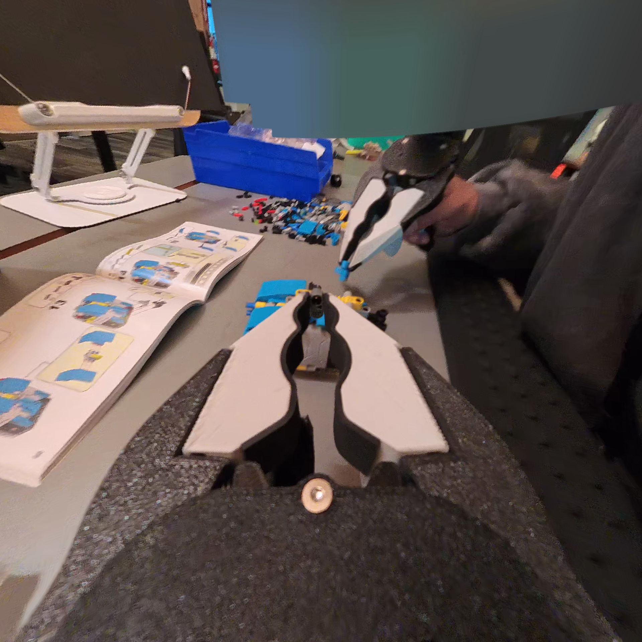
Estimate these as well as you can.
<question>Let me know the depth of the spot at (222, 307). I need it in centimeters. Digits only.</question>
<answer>29.3</answer>
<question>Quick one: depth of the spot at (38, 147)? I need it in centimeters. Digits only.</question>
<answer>35.5</answer>
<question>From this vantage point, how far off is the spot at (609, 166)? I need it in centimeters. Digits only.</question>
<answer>20.7</answer>
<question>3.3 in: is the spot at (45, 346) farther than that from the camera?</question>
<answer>Yes</answer>
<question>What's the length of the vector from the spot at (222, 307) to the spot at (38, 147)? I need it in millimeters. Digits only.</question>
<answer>346</answer>
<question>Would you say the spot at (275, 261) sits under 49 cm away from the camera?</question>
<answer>Yes</answer>
